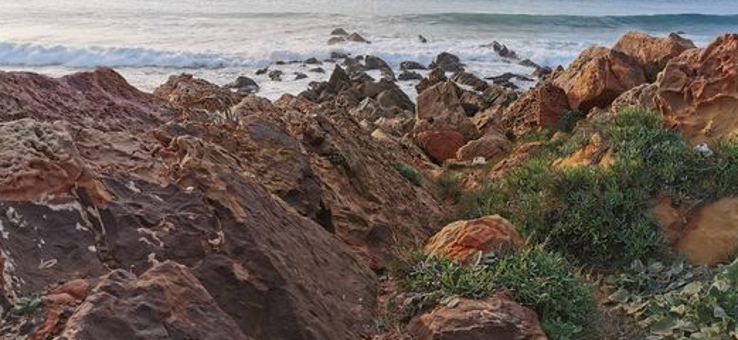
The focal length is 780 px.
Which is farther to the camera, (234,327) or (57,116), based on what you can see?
(57,116)

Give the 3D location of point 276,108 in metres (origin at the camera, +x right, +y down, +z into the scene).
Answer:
(-0.80, -0.54, 6.80)

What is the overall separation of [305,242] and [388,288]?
0.70m

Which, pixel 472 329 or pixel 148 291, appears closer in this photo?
pixel 148 291

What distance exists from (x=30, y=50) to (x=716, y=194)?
2304 cm

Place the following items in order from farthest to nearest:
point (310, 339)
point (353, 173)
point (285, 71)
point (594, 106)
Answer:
1. point (285, 71)
2. point (594, 106)
3. point (353, 173)
4. point (310, 339)

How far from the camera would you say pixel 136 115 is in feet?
18.1

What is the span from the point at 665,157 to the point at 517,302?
2.61m

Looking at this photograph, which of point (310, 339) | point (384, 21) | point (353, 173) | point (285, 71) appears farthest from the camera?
point (384, 21)

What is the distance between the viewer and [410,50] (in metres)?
24.3

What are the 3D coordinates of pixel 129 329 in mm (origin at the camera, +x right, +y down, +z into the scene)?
(-857, 570, 2795)

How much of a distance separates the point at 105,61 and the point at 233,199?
68.9 feet

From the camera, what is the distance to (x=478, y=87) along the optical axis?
60.3ft

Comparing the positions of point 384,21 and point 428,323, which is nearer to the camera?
point 428,323

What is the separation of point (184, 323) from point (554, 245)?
12.1 ft

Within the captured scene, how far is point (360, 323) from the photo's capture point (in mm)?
4371

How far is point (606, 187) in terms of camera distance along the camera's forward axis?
6134 millimetres

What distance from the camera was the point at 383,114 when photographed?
14.3 meters

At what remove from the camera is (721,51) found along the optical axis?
7.44m

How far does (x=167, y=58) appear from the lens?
23.4 metres

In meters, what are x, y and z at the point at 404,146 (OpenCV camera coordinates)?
(0.44, -0.29, 9.71)

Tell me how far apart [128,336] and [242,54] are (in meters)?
21.3

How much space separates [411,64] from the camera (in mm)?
21964
